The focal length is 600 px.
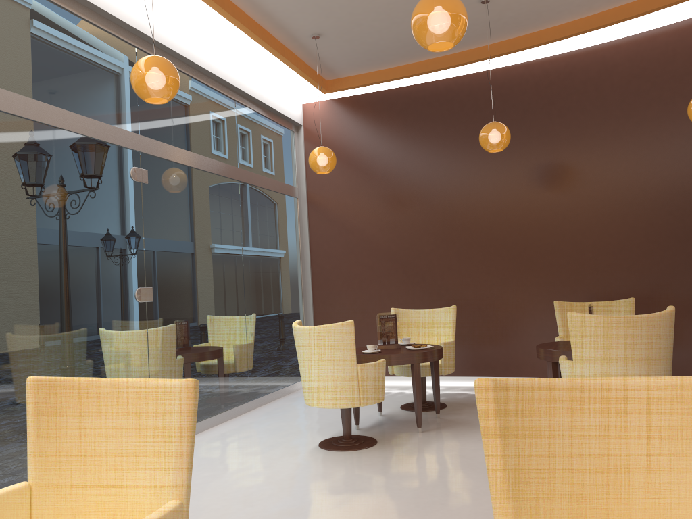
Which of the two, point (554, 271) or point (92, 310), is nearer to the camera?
point (92, 310)

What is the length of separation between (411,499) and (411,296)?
13.8ft

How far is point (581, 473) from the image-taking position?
1.55m

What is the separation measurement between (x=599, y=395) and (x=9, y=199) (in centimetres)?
365

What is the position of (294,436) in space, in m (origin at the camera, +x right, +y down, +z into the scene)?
(-0.44, 1.54, 5.22)

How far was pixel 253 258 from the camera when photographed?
677 cm

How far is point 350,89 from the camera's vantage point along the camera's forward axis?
793cm

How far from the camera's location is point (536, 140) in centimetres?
699

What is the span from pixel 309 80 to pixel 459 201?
2394 mm

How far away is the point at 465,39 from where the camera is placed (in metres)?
6.81

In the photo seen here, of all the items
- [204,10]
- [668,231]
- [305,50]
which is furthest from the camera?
[305,50]

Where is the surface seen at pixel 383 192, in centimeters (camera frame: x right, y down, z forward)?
(49, -86, 775)

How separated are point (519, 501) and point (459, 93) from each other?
259 inches

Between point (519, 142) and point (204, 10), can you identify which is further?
point (519, 142)

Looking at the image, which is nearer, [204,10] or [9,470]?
[9,470]

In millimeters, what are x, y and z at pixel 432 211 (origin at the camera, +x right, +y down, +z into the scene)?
(1080, -597, 7512)

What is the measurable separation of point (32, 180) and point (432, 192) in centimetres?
476

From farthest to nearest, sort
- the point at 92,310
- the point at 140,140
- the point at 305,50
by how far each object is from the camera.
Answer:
1. the point at 305,50
2. the point at 140,140
3. the point at 92,310

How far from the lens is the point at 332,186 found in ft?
26.3

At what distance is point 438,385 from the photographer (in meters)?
5.60

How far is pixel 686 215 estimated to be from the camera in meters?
6.12

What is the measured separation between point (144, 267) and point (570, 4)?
16.0 feet

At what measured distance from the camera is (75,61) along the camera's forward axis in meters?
4.41
